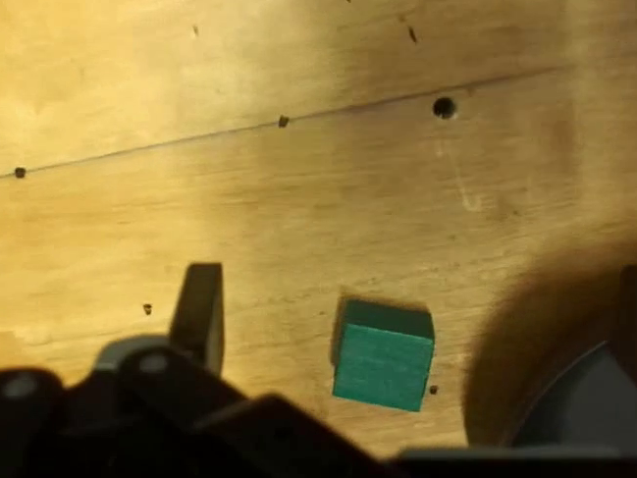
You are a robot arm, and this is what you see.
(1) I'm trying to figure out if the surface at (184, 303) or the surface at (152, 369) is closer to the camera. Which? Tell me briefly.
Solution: I'd say the surface at (152, 369).
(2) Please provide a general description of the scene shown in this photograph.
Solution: The photograph shows a worn wooden surface viewed from above, with a green block resting on it. Dark parts of a gripper extend into view from the lower left. A dark, curved object is partly visible at the lower right.
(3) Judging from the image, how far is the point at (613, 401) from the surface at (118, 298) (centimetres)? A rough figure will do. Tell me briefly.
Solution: Approximately 26 cm.
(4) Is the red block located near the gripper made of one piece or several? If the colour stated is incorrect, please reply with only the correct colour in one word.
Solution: Green.
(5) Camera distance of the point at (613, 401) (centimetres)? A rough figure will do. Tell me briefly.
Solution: 36 cm.
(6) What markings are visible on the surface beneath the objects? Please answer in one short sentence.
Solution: The surface has visible grain, a long dark seam and several small dark holes.
